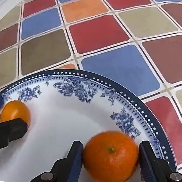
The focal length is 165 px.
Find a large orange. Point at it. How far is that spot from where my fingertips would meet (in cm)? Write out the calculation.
Where the fingertips would meet: pixel (112, 146), depth: about 12.9 cm
Large orange: pixel (111, 157), depth: about 10.3 cm
Ahead = object depth - fingertip depth = 10.3 - 12.9 = -2.6 cm
Right of the fingertips: about -0.1 cm
Down from the fingertips: about 0.0 cm
Distance = sqrt(ahead^2 + right^2 + down^2) = sqrt((-2.6)^2 + (-0.1)^2 + 0.0^2) = 2.6 cm
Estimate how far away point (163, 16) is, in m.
0.219
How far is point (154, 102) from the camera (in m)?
0.157
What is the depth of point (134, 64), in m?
0.179
